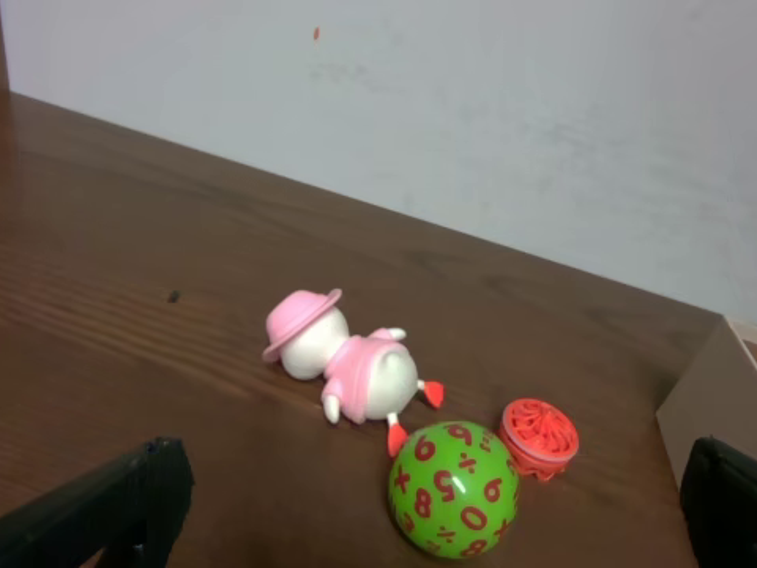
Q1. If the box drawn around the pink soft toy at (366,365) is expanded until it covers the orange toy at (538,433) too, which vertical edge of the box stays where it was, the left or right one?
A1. Left.

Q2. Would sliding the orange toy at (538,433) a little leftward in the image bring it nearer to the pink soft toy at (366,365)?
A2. Yes.

